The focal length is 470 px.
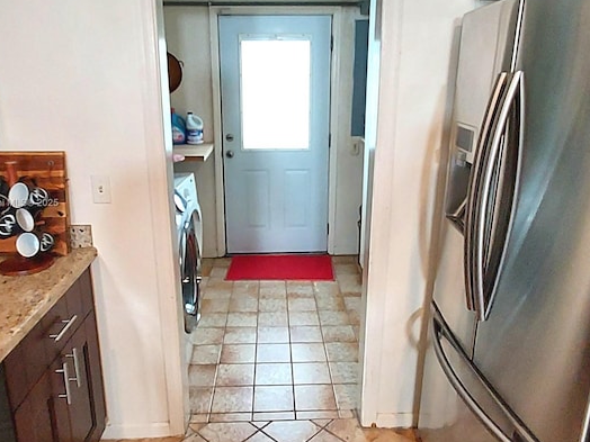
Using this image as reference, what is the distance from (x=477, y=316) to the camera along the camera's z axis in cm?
139

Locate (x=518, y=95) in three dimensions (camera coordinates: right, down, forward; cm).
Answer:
(54, -30, 115)

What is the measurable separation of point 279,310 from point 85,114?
6.39ft

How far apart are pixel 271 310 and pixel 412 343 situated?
4.38ft

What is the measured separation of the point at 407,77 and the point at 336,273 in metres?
2.29

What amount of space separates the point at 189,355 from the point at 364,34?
2.65m

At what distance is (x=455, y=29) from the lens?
1664mm

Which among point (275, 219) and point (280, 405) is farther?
point (275, 219)

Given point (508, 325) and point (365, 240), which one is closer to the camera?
point (508, 325)

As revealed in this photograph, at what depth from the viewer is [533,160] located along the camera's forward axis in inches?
44.5

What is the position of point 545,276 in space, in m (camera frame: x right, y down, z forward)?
(0.57, 0.12, 1.11)

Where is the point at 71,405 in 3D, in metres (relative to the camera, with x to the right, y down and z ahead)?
(-0.78, 0.64, 1.64)

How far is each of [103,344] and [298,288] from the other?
1.79 metres

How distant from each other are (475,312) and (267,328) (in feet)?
5.79

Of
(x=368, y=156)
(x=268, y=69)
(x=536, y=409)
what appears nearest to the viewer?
(x=536, y=409)

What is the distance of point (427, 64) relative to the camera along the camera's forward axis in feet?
5.57

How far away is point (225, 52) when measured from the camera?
3642 millimetres

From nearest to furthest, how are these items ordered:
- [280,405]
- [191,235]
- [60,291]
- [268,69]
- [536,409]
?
[536,409]
[60,291]
[280,405]
[191,235]
[268,69]

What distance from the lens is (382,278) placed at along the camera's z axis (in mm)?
1953

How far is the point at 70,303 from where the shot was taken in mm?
1621

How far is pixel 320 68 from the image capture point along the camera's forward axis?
372 cm

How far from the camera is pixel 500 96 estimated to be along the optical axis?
1.20 m
